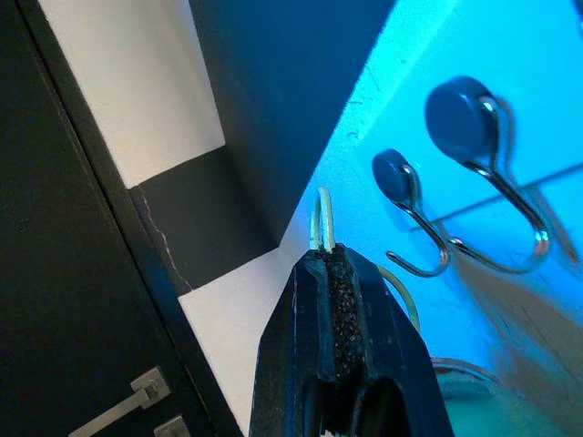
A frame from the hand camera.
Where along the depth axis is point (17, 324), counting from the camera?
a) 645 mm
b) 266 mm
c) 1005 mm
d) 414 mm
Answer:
a)
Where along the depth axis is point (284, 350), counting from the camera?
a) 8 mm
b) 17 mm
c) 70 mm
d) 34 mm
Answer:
c)
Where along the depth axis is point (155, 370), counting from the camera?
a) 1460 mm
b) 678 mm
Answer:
b)
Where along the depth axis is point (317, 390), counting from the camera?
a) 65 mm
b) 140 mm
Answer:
a)
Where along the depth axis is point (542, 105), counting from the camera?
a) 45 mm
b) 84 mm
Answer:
b)
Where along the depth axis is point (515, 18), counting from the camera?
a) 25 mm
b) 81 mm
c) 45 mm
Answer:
b)
